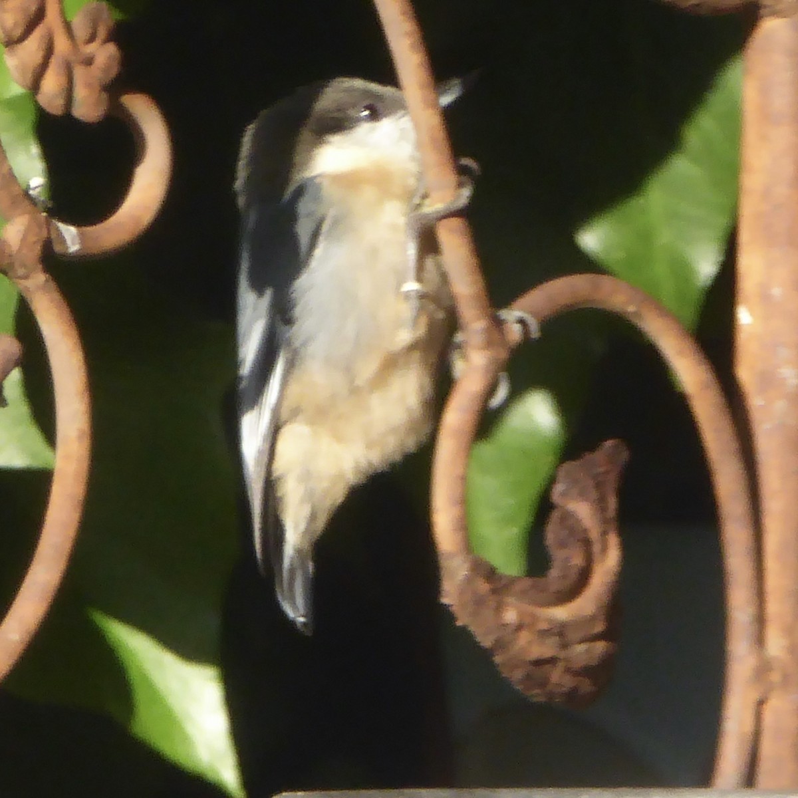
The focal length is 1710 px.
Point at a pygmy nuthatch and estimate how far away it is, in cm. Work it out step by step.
Position in the image: (331, 310)
Endpoints: (303, 629), (351, 78)
Size in pixels = √((351 - 303)² + (629 - 78)²) = 553 px
True size ≈ 9.7 cm
Depth = focal length × true size / size in pixels = 1710 × 9.7 / 553 = 30.0 cm
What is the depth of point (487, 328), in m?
0.213
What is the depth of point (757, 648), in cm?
21.8
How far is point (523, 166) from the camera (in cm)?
27.3
